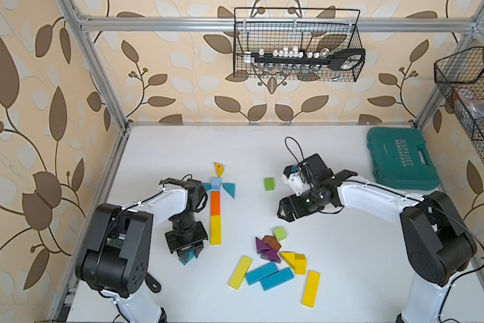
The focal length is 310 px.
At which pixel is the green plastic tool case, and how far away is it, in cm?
(401, 158), 105.6 cm
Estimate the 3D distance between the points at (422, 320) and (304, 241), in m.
0.364
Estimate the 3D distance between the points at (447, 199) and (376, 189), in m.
0.122
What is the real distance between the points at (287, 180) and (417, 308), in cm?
42.4
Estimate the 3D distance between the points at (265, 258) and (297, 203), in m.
0.186
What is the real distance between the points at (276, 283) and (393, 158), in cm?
58.3
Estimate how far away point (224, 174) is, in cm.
108.0
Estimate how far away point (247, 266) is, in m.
0.871
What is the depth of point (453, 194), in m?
1.080
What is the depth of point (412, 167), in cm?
103.7
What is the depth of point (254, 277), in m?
0.857
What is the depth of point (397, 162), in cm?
105.3
